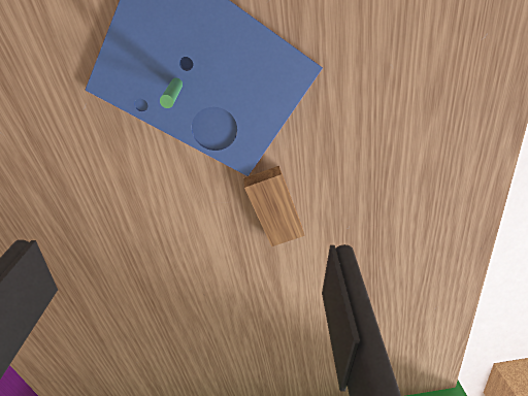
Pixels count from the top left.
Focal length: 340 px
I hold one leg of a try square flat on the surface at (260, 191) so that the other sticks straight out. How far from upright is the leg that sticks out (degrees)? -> 0°
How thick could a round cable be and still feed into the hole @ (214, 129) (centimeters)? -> 4 centimetres
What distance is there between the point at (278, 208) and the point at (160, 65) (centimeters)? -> 17 centimetres
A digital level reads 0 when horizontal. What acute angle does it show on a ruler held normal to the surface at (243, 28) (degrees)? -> 90°
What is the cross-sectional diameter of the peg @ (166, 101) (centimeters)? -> 1 centimetre
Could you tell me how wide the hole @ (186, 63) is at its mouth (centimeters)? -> 1 centimetre
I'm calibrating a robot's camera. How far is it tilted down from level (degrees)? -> 58°
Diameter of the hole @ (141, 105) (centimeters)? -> 1 centimetre
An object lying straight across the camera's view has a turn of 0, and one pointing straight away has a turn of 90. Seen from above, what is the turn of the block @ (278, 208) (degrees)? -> 70°
